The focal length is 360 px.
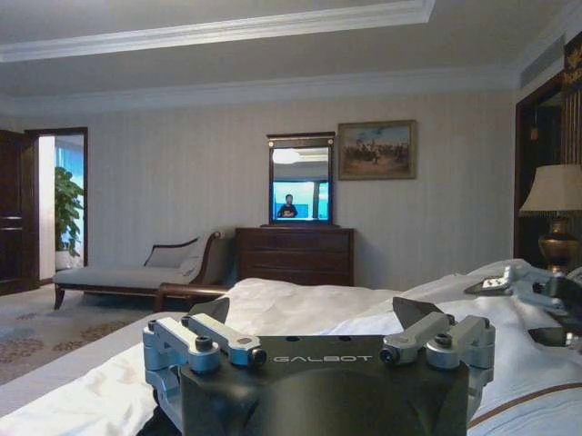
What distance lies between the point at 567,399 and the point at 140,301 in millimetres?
4241

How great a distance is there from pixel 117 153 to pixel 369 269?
3.250 metres

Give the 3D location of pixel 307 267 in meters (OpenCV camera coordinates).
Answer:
(0.148, 0.426, 3.389)

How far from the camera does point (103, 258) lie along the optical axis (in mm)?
4347

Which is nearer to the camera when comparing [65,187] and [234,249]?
[234,249]

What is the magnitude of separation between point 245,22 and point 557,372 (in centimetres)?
319.7

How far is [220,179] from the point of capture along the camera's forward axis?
4.059 meters

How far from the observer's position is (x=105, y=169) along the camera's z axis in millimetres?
4335

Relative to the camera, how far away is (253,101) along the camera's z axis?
397.7cm

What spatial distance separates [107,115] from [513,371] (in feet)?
16.032

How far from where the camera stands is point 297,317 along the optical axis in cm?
127.8

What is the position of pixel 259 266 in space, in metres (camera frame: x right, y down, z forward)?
(-0.315, 0.429, 3.479)

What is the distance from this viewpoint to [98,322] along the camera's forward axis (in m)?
3.261

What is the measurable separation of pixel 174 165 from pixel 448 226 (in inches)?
121.63

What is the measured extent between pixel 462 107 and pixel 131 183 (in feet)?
12.338

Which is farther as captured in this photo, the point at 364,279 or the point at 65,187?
the point at 65,187

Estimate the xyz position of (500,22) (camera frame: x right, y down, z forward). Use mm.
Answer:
(1602, -1540, 2729)

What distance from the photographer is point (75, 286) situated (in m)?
3.630

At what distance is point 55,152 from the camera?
4700mm

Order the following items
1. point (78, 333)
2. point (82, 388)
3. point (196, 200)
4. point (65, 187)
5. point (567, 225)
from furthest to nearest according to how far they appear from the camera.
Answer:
point (65, 187)
point (196, 200)
point (78, 333)
point (567, 225)
point (82, 388)

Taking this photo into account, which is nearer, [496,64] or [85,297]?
[496,64]

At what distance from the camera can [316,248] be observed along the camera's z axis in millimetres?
3373

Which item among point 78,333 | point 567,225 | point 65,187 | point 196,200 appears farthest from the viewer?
point 65,187
